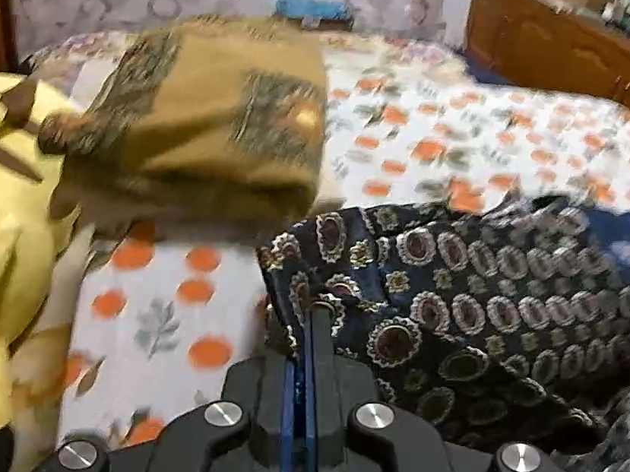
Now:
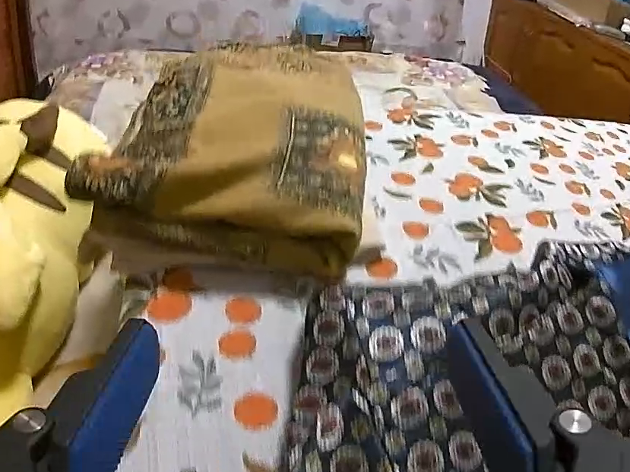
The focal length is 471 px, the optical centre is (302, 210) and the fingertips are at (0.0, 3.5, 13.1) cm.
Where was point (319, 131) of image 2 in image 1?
[280, 92]
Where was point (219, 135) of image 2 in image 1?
[183, 94]
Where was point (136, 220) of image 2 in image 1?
[103, 174]
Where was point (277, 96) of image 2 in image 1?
[242, 60]
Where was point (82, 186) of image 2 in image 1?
[51, 142]
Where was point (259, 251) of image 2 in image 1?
[219, 203]
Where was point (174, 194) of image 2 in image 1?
[138, 147]
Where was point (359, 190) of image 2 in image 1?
[317, 147]
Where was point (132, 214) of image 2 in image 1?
[99, 168]
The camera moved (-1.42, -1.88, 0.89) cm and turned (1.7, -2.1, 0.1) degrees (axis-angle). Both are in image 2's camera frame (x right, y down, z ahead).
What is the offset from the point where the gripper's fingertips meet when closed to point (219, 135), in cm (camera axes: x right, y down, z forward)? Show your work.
Same point in image 1: (183, 94)
Lens distortion: too large to triangulate
Depth by eye: about 28.8 cm
Right of the camera: about -5.2 cm
Down from the camera: about -4.7 cm
From the fingertips = (right, down, depth) - fingertips = (-5.2, -4.7, 28.8) - (0.0, 3.5, 13.1) = (-5.2, -8.2, 15.7) cm
If I closed now, would that point be between the fingertips? no
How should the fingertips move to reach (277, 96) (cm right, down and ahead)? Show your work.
Same point in image 1: (242, 60)
Lens distortion: too large to triangulate
Depth by eye: about 33.5 cm
Right of the camera: about -1.8 cm
Down from the camera: about -8.3 cm
From the fingertips = (right, down, depth) - fingertips = (-1.8, -8.3, 33.5) - (0.0, 3.5, 13.1) = (-1.8, -11.8, 20.4) cm
If I closed now, would that point be between the fingertips? no
